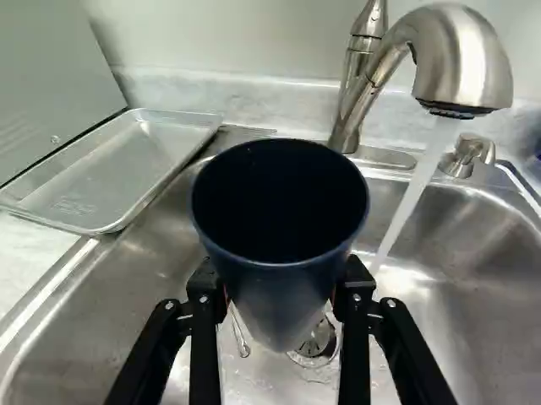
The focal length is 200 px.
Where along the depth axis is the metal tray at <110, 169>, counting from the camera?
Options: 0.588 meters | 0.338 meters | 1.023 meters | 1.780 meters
0.338 meters
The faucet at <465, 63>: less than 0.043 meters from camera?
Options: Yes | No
No
